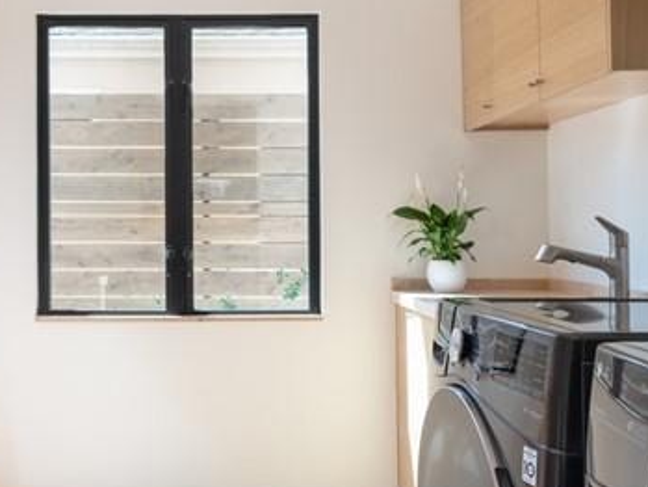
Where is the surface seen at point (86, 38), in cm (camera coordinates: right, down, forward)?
(-95, -82, 287)

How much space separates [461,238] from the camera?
9.81ft

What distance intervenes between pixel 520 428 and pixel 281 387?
1.86m

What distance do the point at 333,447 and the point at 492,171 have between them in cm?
124

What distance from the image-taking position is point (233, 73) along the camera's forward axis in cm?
296

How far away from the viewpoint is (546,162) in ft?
9.93

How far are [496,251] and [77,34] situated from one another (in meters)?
1.87

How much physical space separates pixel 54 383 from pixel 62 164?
34.0 inches

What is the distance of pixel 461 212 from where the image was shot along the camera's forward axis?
294 centimetres

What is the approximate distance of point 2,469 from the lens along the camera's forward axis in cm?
278

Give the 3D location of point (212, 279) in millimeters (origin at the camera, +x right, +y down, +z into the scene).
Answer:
(-449, 145, 2956)

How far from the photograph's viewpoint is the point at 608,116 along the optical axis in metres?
2.47

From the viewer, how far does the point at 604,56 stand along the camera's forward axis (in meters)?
1.81

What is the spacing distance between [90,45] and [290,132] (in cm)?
88

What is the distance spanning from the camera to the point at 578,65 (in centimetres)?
196

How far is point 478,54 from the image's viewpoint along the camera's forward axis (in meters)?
2.76

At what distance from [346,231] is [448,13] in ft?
3.09

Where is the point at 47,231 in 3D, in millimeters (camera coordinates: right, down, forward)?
(-1095, -48, 2844)
